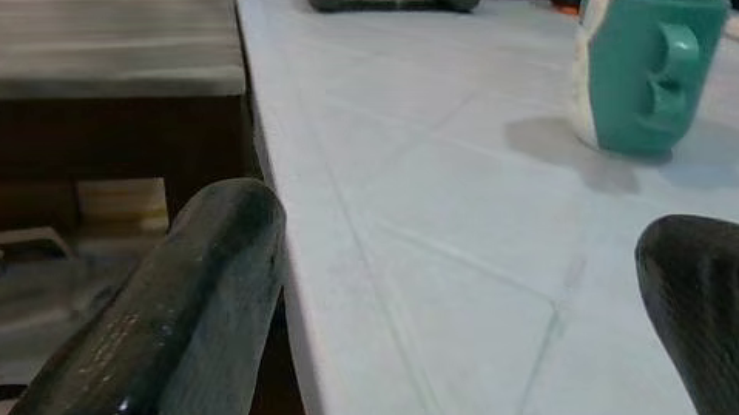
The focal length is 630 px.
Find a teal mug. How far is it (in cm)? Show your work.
Pixel: (648, 36)
Endpoints: (578, 54), (703, 80)
Apparent size = √((703 − 578)² + (80 − 54)²) = 128 px
Real size ≈ 7.1 cm
Distance from the camera = focal length × real size ÷ apparent size = 630 × 7.1 ÷ 128 = 34.9 cm
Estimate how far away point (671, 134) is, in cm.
36.1
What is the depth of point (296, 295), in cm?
24.7
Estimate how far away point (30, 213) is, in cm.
93.5
